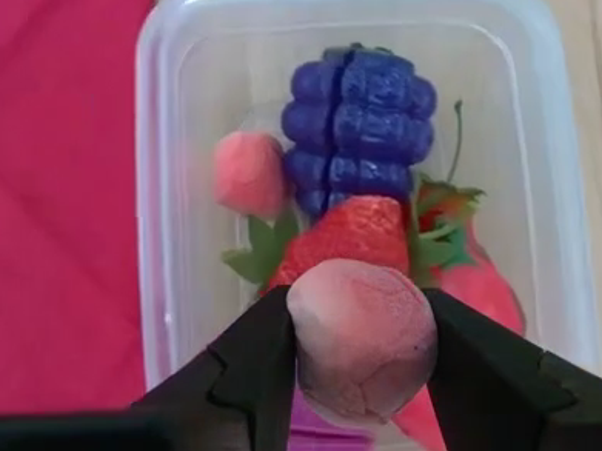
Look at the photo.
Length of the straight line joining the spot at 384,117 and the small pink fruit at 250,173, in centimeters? Approx. 4.6 cm
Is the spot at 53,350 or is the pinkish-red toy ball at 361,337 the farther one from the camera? The spot at 53,350
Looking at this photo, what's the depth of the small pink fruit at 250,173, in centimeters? Approx. 16.0 cm
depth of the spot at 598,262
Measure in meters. Approx. 0.189 m
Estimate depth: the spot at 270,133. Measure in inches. Approx. 6.9 in
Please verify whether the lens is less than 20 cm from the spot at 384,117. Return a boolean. True
